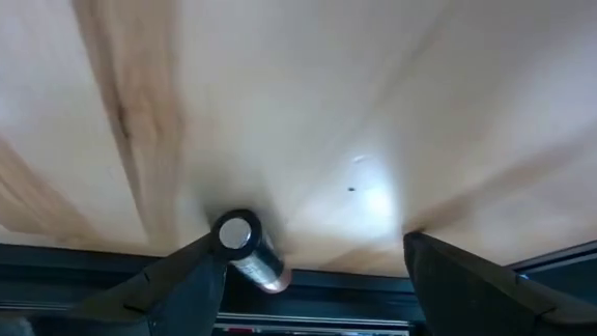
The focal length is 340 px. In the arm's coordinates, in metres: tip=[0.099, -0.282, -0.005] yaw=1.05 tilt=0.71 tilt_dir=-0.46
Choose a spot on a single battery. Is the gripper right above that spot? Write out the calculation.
Single battery: pixel (249, 249)
Where the gripper would land: (317, 226)
Error right in the picture ≈ -0.021 m
Error up in the picture ≈ 0.014 m, ignoring height (the point only appears below the landing spot because of the viewpoint)
Picture right, in the arm's axes = (cos(yaw), sin(yaw)) = (cos(1.05), sin(1.05)) = (0.498, 0.867)
Picture up, in the arm's axes = (-sin(yaw), cos(yaw)) = (-0.867, 0.498)
Move = error right · picture right + error up · picture up = -0.021 · (0.498, 0.867) + 0.014 · (-0.867, 0.498) = (-0.023, -0.011) m
Goal = tip + move = (0.099, -0.282) + (-0.023, -0.011) = (0.076, -0.293) m
Length of the move = √((-0.023)² + (-0.011)²) = 0.025 m
Lined up (within 0.02 m)? 0.025 ≥ 0.02, so no
